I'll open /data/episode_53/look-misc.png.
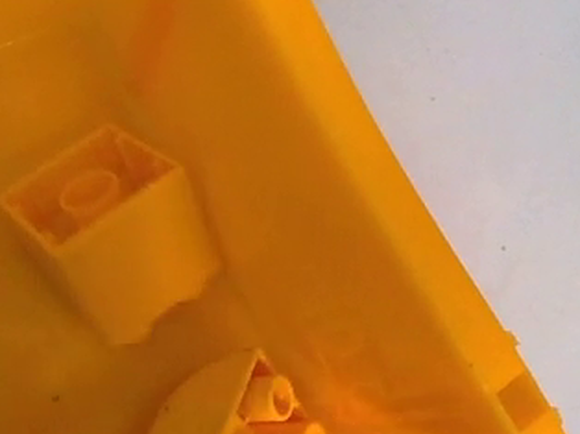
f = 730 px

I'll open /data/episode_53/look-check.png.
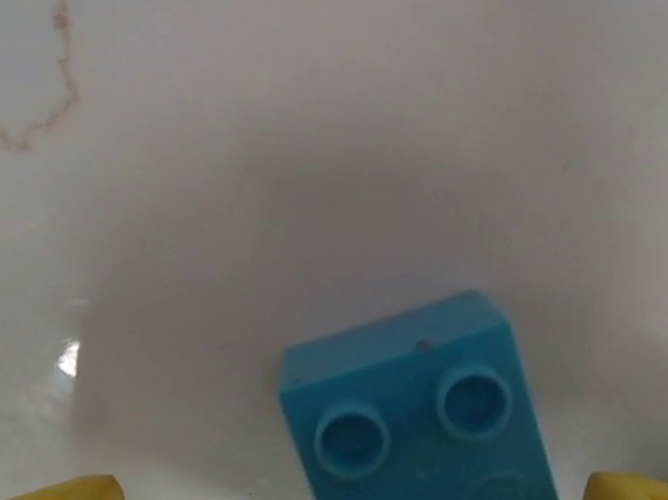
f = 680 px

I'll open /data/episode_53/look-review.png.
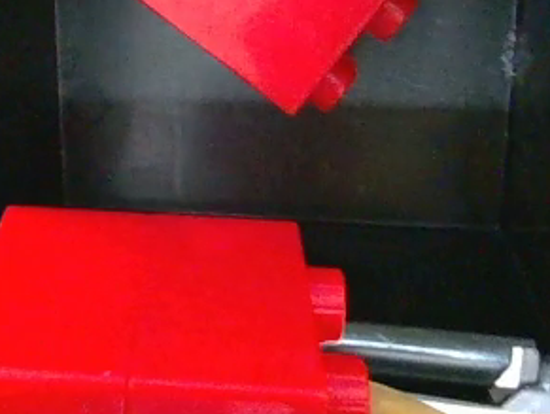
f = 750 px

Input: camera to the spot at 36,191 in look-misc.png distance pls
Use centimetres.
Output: Around 14.8 centimetres.
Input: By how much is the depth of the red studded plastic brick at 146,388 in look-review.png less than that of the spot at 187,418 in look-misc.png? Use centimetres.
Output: 7.2 centimetres.
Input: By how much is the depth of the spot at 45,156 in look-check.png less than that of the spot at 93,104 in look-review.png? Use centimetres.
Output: 6.5 centimetres.
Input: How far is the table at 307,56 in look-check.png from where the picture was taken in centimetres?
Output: Around 10.0 centimetres.
